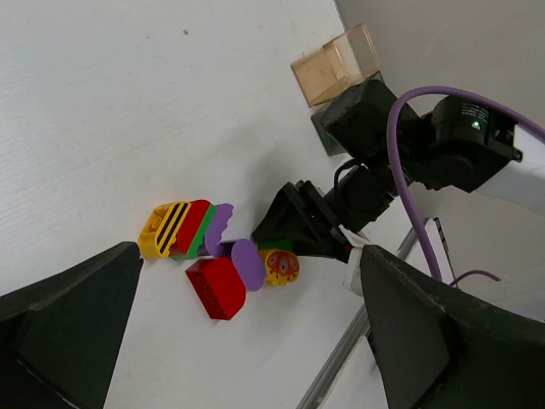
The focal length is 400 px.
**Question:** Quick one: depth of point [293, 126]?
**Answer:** Close to 23.6 inches.

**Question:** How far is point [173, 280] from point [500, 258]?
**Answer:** It's about 30.7 inches.

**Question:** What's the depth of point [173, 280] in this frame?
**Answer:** Maybe 16.2 inches.

